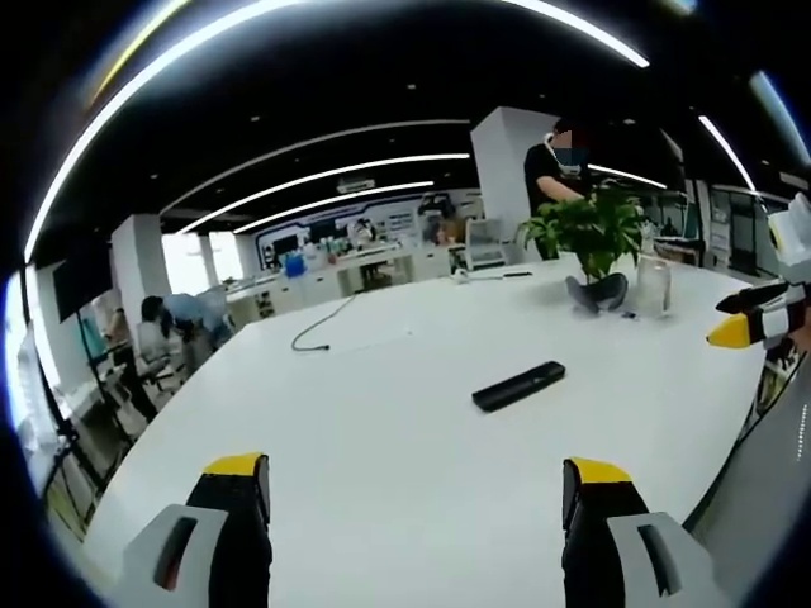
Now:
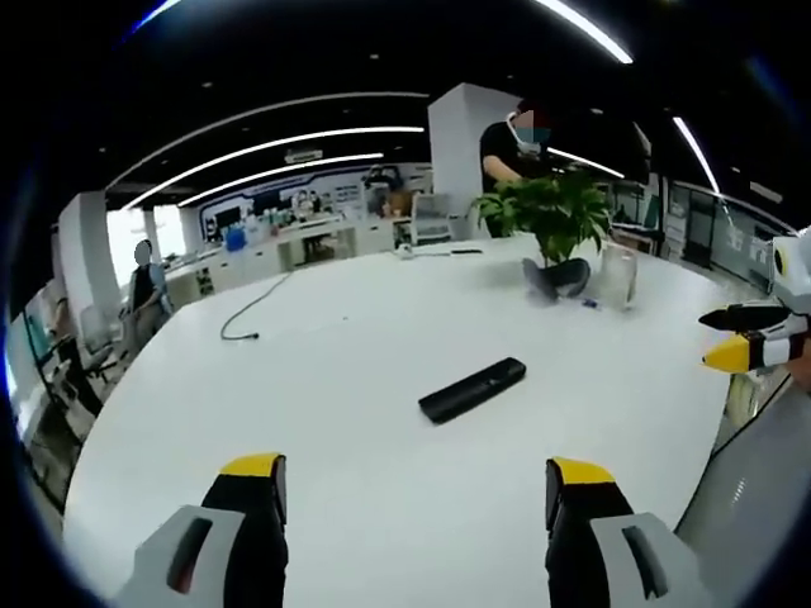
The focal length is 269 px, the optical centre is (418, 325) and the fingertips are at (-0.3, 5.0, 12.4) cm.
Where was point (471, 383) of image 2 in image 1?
[517, 380]
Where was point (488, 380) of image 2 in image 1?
[532, 379]
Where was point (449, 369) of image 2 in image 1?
[499, 371]
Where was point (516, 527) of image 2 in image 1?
[546, 519]
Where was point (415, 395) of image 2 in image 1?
[469, 392]
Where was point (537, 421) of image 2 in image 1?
[574, 413]
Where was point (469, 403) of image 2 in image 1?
[517, 396]
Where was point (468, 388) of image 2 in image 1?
[515, 384]
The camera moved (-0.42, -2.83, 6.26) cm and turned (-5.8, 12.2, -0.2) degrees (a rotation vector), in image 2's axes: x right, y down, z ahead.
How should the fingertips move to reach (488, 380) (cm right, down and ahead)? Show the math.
Match in image 1: (532, 379)
Lens distortion: too large to triangulate
Depth by eye ~ 32.0 cm
Right of the camera ~ 8.6 cm
Down from the camera ~ 6.8 cm
Offset = (right, down, depth) - fingertips = (8.6, 6.8, 32.0) - (-0.3, 5.0, 12.4) = (8.9, 1.8, 19.6) cm
Would the fingertips close on that exact spot? no
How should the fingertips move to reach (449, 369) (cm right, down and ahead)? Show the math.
Match in image 1: (499, 371)
Lens distortion: too large to triangulate
Depth by eye ~ 37.0 cm
Right of the camera = (x - centre x) * depth / focal length = (449 - 418) * 37.0 / 269 = 4.3 cm
Down from the camera = (y - centre y) * depth / focal length = (369 - 325) * 37.0 / 269 = 6.1 cm
Offset = (right, down, depth) - fingertips = (4.3, 6.1, 37.0) - (-0.3, 5.0, 12.4) = (4.6, 1.1, 24.6) cm
Would the fingertips close on that exact spot? no
